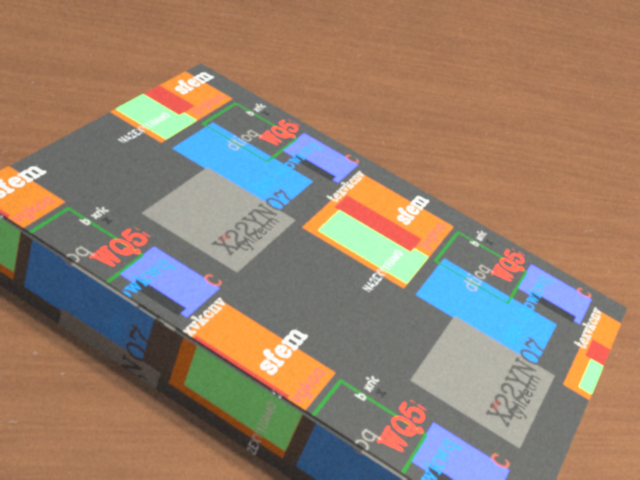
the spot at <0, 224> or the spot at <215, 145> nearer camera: The spot at <0, 224>
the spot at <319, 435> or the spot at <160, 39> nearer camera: The spot at <319, 435>
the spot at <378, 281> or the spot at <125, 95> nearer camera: The spot at <378, 281>
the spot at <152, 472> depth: 11 inches
